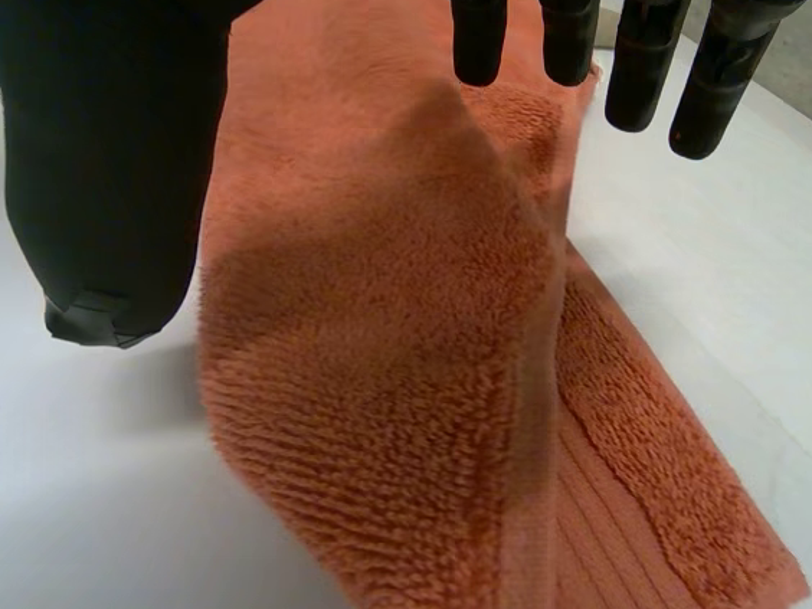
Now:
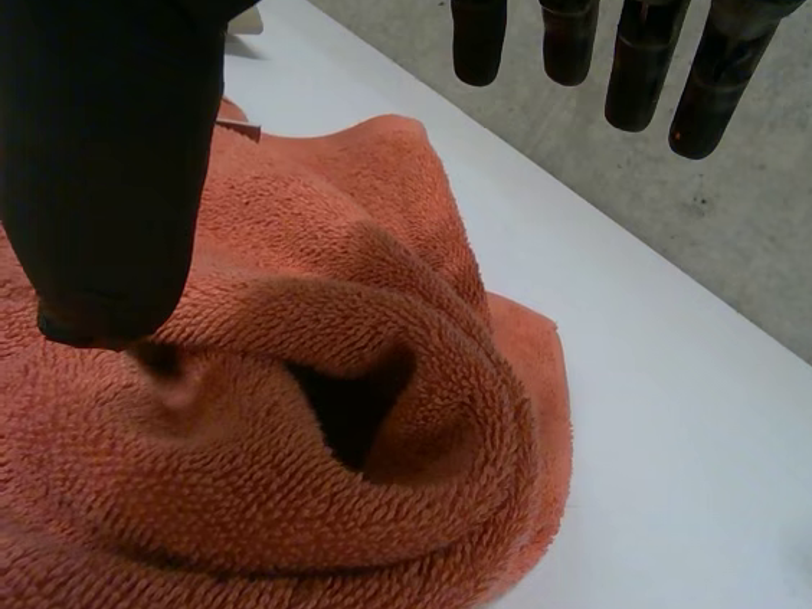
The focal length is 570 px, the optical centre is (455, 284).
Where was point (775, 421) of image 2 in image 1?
out of view
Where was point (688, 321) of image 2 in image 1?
out of view
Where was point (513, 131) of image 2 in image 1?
out of view
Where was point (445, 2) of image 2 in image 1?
out of view
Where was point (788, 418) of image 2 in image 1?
out of view
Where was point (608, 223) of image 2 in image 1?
out of view
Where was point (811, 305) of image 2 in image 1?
out of view
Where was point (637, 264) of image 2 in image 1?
out of view
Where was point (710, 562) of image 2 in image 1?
out of view
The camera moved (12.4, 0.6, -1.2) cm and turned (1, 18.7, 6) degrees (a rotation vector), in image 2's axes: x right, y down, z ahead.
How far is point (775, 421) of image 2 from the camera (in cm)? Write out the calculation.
Same point in image 1: out of view, so can't triangulate
Depth ≈ 43.6 cm
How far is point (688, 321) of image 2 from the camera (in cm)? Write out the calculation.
Same point in image 1: out of view, so can't triangulate
Depth ≈ 52.3 cm
